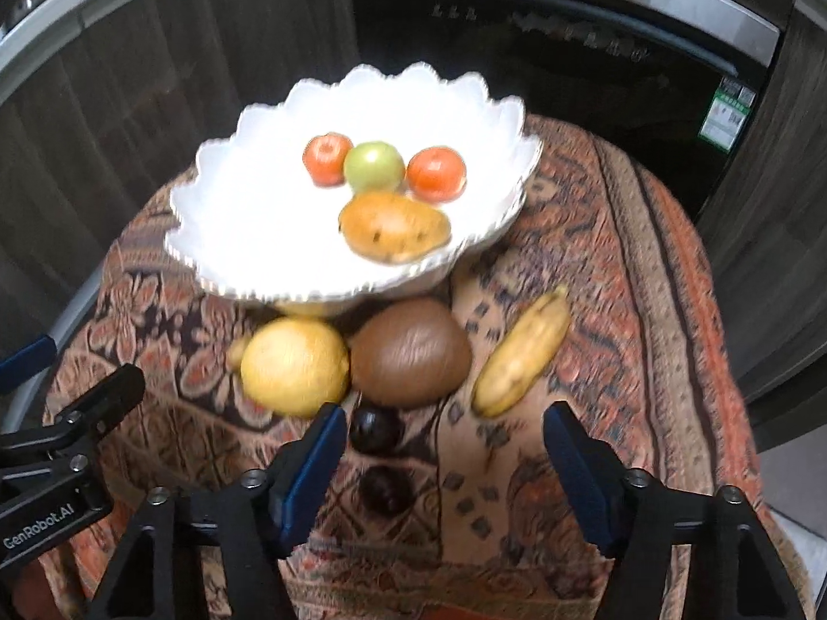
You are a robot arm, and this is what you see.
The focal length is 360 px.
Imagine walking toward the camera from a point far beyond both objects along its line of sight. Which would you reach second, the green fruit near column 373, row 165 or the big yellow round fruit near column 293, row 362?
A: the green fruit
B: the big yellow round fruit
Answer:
B
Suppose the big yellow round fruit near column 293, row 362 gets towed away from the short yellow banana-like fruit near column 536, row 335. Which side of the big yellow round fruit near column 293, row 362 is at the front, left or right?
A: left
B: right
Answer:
A
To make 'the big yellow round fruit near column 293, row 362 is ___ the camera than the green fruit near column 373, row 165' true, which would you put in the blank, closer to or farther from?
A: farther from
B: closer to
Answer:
B
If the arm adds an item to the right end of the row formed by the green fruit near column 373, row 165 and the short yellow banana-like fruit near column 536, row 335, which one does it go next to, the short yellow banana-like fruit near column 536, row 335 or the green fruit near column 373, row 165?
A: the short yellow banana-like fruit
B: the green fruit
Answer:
A
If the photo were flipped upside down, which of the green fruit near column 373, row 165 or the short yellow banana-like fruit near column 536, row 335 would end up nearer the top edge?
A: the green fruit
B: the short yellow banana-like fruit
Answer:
B
